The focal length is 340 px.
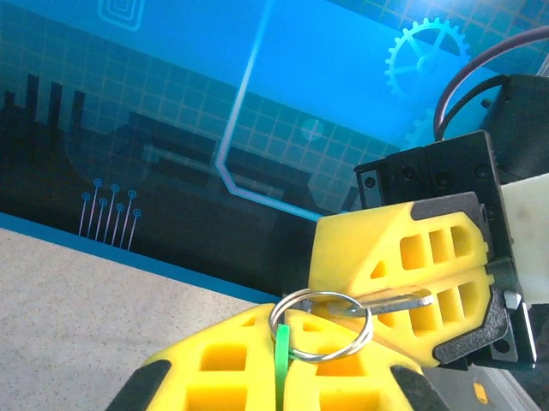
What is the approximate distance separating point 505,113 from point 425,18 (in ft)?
1.668

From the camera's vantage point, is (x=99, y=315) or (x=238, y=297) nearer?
(x=99, y=315)

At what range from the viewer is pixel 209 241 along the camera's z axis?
2.414ft

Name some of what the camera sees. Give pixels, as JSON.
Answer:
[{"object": "keyring", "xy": [296, 299]}]

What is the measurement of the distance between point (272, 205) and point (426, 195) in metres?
0.562

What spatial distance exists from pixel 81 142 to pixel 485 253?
0.726 meters

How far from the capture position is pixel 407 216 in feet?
0.331

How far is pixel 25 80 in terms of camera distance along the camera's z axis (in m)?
0.621

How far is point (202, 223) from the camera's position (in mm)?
722

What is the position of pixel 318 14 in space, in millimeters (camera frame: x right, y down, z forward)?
(78, -335, 584)

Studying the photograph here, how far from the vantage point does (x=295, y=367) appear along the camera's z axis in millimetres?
62

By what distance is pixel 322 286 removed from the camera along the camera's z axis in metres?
0.097

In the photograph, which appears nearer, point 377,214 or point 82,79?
point 377,214

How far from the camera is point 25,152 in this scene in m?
0.669

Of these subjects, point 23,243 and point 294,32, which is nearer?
point 294,32

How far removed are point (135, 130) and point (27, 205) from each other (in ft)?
0.989

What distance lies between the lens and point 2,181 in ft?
2.265

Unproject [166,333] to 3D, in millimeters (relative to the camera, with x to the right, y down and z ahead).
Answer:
(-181, 217, 559)
